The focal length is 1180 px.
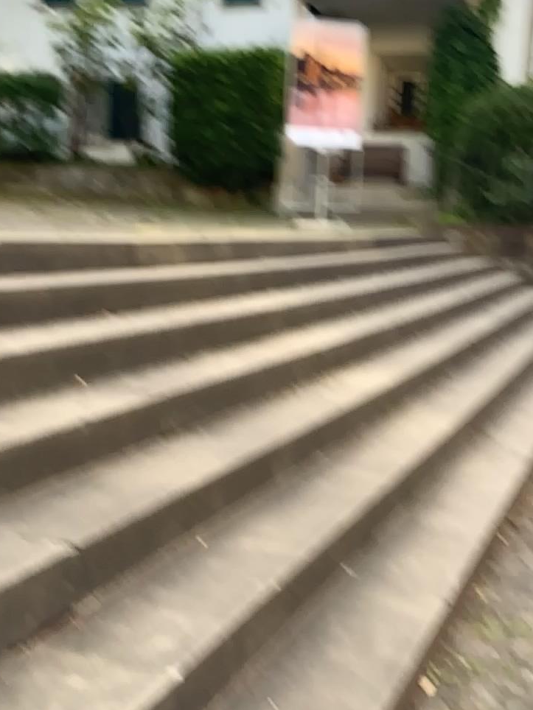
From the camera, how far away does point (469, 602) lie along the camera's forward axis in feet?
12.7

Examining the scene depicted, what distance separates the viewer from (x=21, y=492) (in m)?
2.91

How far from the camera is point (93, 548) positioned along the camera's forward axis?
2853mm

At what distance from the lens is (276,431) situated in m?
4.40

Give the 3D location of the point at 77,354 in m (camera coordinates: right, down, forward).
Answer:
(-0.65, 0.00, 4.07)

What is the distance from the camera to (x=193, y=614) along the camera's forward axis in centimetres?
284

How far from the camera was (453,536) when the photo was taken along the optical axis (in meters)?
4.21

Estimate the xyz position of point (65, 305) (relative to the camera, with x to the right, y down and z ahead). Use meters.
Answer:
(-0.78, -0.19, 4.58)

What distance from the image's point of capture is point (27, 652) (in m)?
2.31

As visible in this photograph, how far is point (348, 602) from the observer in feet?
10.5

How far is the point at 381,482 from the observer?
173 inches
